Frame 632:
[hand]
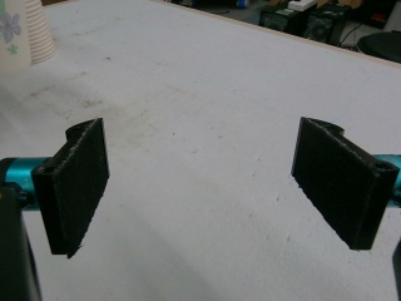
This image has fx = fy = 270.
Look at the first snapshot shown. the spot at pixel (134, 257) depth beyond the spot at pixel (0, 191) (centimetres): 10.5
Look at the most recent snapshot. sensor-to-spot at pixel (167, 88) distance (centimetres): 32.2
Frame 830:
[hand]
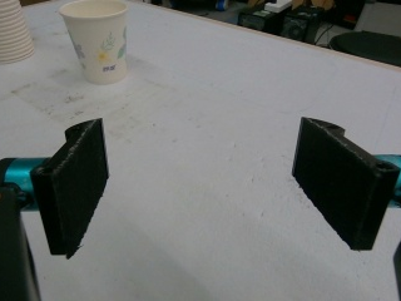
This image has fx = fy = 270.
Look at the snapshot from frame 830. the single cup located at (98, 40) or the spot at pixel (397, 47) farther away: spot at pixel (397, 47)
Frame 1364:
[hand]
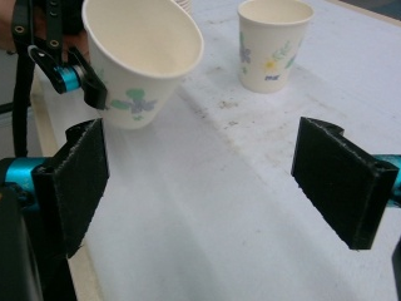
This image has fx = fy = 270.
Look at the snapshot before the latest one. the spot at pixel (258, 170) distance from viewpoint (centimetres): 23.2
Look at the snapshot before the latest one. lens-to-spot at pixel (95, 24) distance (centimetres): 27.2
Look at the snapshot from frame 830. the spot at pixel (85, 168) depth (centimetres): 9.0
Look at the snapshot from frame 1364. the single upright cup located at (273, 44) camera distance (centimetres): 26.6
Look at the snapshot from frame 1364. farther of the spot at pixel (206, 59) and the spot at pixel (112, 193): spot at pixel (206, 59)
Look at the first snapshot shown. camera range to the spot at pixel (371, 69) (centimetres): 37.8
